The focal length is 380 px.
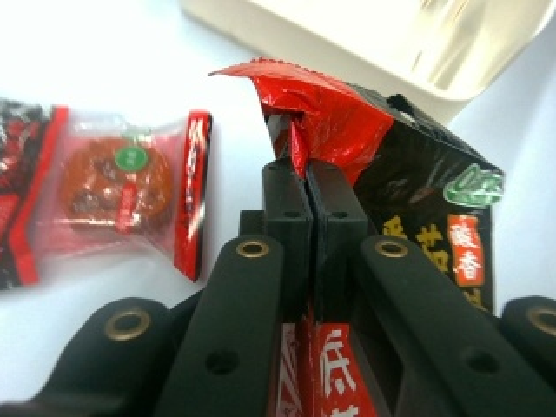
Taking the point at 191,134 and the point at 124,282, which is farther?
the point at 191,134

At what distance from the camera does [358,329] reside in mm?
84

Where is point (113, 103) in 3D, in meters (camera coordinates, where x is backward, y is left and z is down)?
(-0.245, 0.108, -0.069)

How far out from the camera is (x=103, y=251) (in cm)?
20.5

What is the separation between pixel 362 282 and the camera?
7.7 centimetres

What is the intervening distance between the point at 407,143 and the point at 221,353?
4.16 inches

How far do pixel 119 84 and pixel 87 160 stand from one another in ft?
0.238

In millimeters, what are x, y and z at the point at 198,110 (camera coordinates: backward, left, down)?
(-248, 52, -65)

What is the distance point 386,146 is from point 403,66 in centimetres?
17.6

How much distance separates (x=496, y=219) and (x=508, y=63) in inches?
3.74

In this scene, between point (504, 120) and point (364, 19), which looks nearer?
point (504, 120)

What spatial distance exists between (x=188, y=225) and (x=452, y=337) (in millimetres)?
165

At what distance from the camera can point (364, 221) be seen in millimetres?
84

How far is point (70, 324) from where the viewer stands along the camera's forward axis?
191 mm

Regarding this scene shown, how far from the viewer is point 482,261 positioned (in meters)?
0.170

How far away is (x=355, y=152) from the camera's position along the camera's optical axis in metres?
0.130

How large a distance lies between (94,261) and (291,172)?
0.481 feet

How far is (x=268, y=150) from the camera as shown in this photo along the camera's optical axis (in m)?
0.242

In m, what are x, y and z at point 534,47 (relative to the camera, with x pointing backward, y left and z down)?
(-0.301, -0.205, -0.129)

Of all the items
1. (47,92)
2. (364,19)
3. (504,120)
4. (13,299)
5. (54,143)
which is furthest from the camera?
(364,19)

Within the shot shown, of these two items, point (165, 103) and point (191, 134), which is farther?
point (165, 103)

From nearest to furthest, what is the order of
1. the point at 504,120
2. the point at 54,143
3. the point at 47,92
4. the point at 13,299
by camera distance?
the point at 13,299
the point at 54,143
the point at 47,92
the point at 504,120

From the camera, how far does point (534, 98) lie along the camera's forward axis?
11.00 inches
